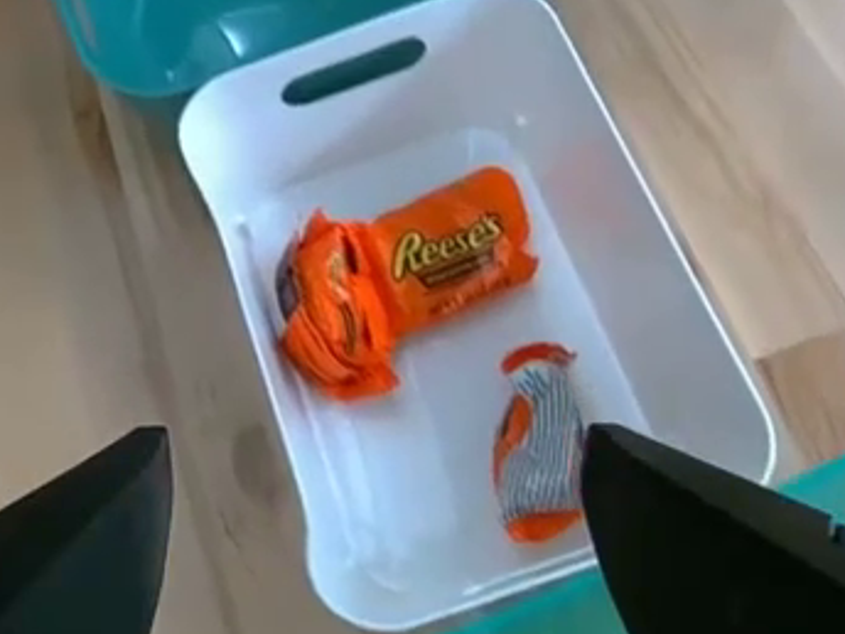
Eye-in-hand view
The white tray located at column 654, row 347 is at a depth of 278 millimetres.
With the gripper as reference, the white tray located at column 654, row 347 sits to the right.
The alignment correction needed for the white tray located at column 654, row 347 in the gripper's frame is 108 millimetres right and 50 millimetres down.
